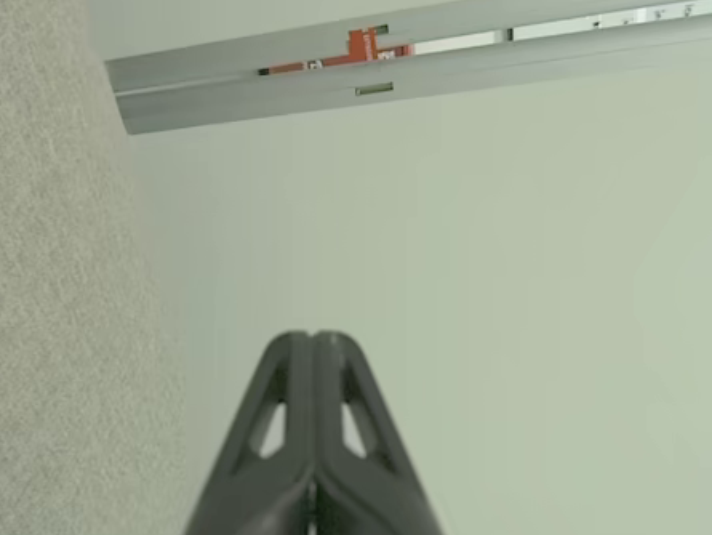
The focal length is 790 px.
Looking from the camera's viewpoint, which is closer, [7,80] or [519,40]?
[7,80]

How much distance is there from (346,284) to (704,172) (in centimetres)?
35.2

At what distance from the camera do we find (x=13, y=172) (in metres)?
0.270

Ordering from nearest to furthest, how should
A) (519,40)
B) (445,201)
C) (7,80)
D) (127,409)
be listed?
1. (7,80)
2. (127,409)
3. (519,40)
4. (445,201)

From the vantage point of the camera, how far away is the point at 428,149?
0.745m

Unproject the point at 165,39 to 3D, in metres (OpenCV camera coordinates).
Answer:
(-0.172, -0.206, 0.702)

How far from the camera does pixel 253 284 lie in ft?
2.703

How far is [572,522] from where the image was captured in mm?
982

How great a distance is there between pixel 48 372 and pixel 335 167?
1.664 feet

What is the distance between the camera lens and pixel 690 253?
78.7 cm

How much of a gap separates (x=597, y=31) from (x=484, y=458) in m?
0.496

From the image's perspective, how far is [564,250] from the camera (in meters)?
0.791

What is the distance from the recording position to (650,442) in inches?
35.79

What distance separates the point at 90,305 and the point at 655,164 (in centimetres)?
58.4

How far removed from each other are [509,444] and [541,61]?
44.2cm

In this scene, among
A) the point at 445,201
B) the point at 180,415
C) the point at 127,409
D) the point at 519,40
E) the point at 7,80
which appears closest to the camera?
the point at 7,80

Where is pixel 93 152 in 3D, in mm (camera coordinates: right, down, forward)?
(-117, -51, 343)

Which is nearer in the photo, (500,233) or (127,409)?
(127,409)

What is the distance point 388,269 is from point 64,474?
0.556 meters

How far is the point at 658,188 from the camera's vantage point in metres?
0.755

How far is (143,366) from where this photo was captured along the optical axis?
1.209 ft

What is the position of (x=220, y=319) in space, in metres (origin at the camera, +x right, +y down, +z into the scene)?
(-0.150, 0.057, 0.849)

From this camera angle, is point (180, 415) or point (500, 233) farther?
point (500, 233)
